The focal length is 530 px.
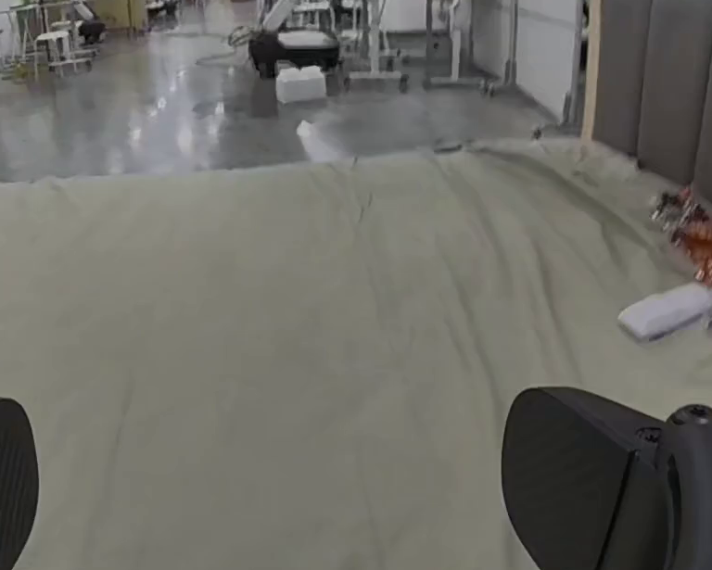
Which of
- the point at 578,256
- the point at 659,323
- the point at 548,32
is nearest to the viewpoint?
the point at 659,323

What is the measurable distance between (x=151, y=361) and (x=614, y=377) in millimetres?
449

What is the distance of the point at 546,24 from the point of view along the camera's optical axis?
8.581ft

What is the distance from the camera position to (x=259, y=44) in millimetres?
3635

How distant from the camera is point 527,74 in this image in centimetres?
301.9

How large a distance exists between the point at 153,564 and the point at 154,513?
4.5 cm

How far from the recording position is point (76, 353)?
0.496 m

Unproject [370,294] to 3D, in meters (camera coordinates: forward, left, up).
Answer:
(0.613, -0.017, -0.011)

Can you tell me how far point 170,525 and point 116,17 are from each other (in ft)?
21.947

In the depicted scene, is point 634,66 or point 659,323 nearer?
point 659,323

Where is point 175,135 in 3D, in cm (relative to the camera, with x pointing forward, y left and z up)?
(276.5, 101.8, 82.3)

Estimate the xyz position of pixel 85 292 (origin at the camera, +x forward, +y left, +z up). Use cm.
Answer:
(58.9, 32.5, -2.1)

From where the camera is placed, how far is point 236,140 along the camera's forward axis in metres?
2.625

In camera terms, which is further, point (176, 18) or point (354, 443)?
point (176, 18)

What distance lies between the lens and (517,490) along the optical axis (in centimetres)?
10.5

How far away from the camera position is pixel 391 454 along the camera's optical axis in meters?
0.422

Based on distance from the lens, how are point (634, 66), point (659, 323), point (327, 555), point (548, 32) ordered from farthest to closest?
point (548, 32), point (634, 66), point (659, 323), point (327, 555)

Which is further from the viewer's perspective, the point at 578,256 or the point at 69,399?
the point at 578,256

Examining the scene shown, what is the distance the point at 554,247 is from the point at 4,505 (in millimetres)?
688

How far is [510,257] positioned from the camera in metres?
0.669

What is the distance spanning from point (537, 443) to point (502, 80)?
373.0 centimetres

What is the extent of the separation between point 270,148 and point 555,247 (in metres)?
2.068

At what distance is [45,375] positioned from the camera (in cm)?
46.3
